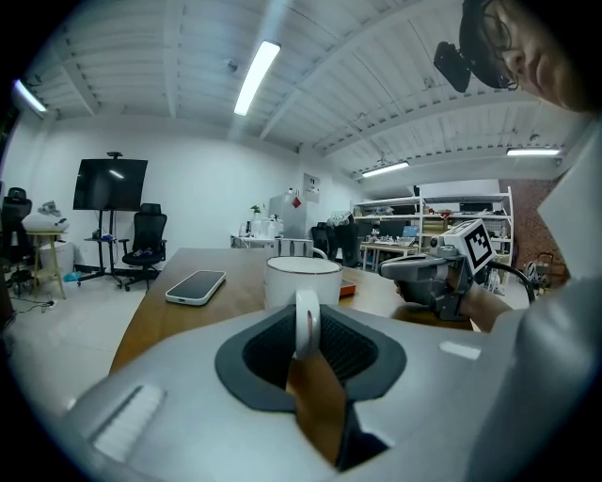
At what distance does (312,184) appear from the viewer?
313.3 centimetres

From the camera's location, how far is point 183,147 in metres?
1.753

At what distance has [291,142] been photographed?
2998 mm

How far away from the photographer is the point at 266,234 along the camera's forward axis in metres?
1.631

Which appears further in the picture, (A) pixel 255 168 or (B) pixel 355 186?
(B) pixel 355 186

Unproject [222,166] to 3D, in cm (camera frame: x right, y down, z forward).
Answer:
(-142.6, -127.7, 219.5)

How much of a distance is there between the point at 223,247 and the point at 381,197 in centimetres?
509.3

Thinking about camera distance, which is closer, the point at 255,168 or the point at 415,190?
the point at 255,168

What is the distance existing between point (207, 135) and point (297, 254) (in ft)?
10.096

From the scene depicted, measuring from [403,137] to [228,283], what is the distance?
12.083 ft

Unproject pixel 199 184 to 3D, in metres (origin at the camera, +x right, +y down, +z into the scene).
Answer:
(-1.715, -0.896, 2.001)

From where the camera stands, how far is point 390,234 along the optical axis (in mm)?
2846

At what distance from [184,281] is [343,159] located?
420.5 centimetres

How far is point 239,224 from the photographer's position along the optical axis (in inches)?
96.42

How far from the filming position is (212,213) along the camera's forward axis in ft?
7.094

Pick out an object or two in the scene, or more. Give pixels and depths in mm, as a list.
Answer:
- phone [196,286]: 229 mm

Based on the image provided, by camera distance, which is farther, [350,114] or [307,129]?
[307,129]

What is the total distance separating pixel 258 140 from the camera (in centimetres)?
253.8
